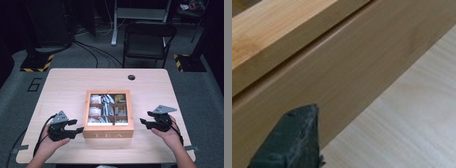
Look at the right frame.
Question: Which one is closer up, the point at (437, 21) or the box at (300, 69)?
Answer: The box at (300, 69).

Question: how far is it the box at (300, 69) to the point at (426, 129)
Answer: Somewhere around 9.4 cm.

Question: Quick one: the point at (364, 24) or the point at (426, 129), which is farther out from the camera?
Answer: The point at (426, 129) is further away.

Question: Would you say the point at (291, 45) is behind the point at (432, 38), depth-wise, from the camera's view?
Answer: No.

